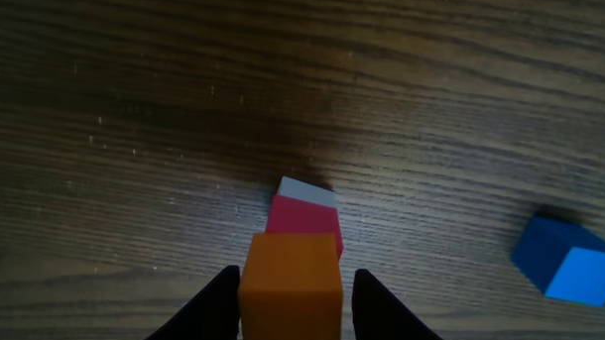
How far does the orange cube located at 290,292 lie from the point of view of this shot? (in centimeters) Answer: 7.7 centimetres.
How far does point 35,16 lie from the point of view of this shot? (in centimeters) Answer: 12.8 centimetres.
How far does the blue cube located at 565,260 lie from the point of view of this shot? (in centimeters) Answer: 13.5 centimetres.
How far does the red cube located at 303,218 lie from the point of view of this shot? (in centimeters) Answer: 11.9 centimetres.
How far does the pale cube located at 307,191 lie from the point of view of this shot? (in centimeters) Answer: 14.3 centimetres.
